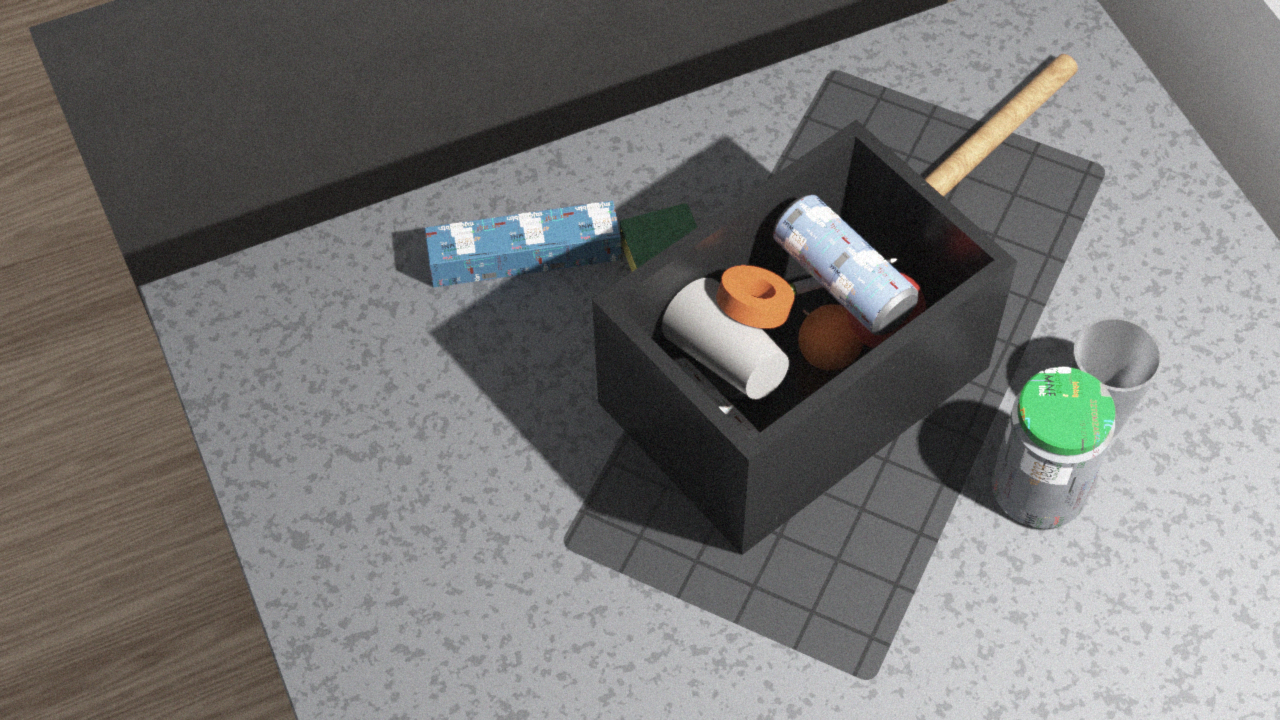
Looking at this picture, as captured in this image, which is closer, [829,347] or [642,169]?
[829,347]

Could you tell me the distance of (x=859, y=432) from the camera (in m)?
1.66

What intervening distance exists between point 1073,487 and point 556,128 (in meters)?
0.88

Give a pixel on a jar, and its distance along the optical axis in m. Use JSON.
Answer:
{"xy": [1053, 447], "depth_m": 1.570}

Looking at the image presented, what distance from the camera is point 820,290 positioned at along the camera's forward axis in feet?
5.96

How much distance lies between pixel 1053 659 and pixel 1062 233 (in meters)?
0.44

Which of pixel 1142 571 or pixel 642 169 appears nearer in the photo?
pixel 1142 571

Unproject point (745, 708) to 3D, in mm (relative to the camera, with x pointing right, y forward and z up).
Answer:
(88, 1601, -289)

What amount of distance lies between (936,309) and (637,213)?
0.38m

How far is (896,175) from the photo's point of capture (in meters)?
1.68

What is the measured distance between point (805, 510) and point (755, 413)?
0.11 meters

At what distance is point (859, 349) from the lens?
1743 mm

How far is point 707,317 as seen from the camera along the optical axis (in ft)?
5.44

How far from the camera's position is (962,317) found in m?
1.63

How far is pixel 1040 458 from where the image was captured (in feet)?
5.20

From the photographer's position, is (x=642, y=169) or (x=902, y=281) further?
(x=642, y=169)

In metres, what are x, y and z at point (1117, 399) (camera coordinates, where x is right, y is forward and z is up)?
(0.409, 1.652, -0.034)

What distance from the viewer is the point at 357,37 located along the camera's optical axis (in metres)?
2.00
